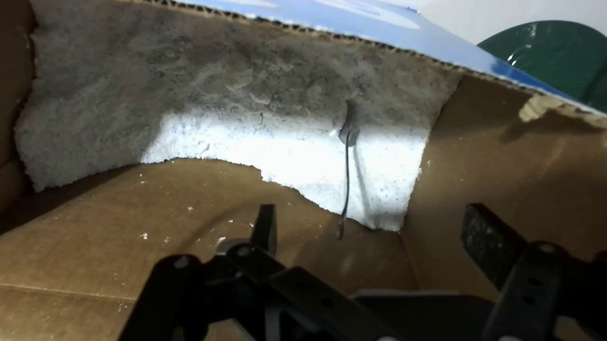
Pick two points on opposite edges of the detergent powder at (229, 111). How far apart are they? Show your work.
True size ≈ 28.6 cm
Endpoints: (33, 89), (429, 135)
Apparent size = √((429 − 33)² + (135 − 89)²) = 399 px
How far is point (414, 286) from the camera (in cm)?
24.4
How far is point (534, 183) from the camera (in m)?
0.160
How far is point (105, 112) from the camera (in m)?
0.277
